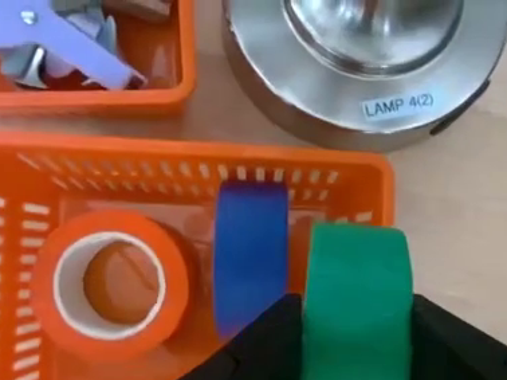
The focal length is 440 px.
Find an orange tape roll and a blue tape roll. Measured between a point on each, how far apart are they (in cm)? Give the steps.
Orange tape roll: at (105, 340), depth ≈ 17.1 cm
Blue tape roll: at (251, 239), depth ≈ 14.6 cm
Offset across the image ≈ 7.3 cm
Depth offset = 17.1 − 14.6 = 2.5 cm
Straight-line distance = √(offset across the image² + depth offset²) = √(7.3² + 2.5²) = 7.7 cm
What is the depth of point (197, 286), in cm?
19.3
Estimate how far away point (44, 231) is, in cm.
18.3
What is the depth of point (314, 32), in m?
0.17
